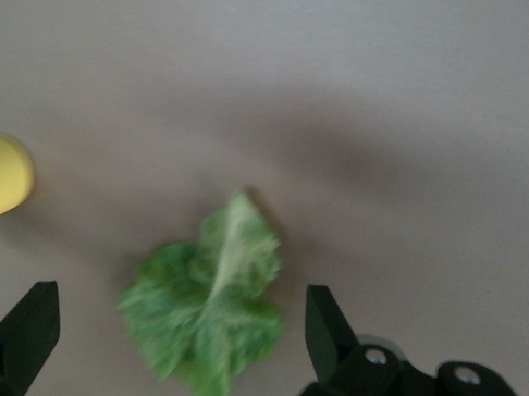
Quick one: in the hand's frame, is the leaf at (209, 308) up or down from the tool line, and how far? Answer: You need 7.3 cm down.
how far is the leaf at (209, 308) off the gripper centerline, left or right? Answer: 0.9 cm right.
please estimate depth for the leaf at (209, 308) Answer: 29.6 cm or so.
